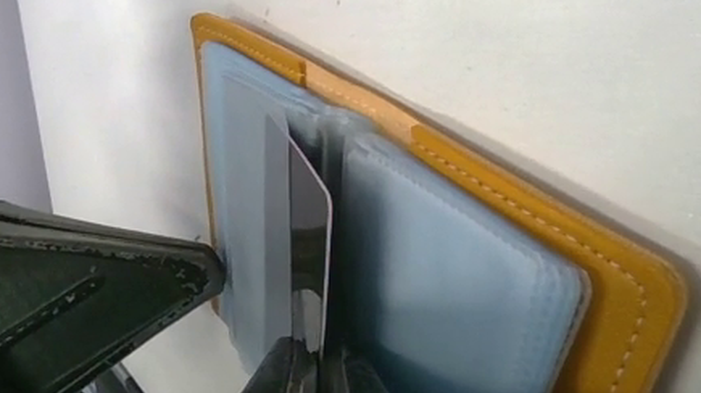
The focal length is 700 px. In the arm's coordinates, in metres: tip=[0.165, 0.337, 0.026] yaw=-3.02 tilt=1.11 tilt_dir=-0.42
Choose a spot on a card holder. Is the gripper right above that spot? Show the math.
Card holder: pixel (605, 382)
Spot straight below the gripper: (321, 358)
Gap right in the picture ~ 0.060 m
Gap up in the picture ~ 0.022 m, ignoring height (the point only appears below the landing spot because of the viewpoint)
Picture right, in the arm's axes = (cos(yaw), sin(yaw)) = (cos(-3.02), sin(-3.02)) = (-0.993, -0.121)
Picture up, in the arm's axes = (-sin(yaw), cos(yaw)) = (0.121, -0.993)
Move = gap right * picture right + gap up * picture up = 0.060 * (-0.993, -0.121) + 0.022 * (0.121, -0.993) = (-0.057, -0.029) m
Target = tip + move = (0.165, 0.337) + (-0.057, -0.029) = (0.108, 0.308) m
Length of the move = sqrt((-0.057)**2 + (-0.029)**2) = 0.064 m
Lined up (within 0.02 m)? 0.064 >= 0.02, so no
